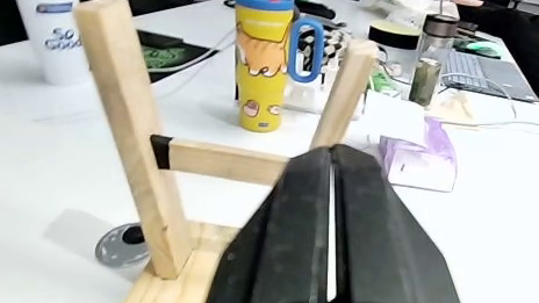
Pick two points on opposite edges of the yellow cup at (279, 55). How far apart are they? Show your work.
Actual span ≈ 19.9 cm
Opposite edges: (279, 0), (279, 125)
Span in pixels = 125 − 0 = 125 px
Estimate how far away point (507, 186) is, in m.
0.52
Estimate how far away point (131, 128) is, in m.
0.22
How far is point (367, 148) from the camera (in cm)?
57.5
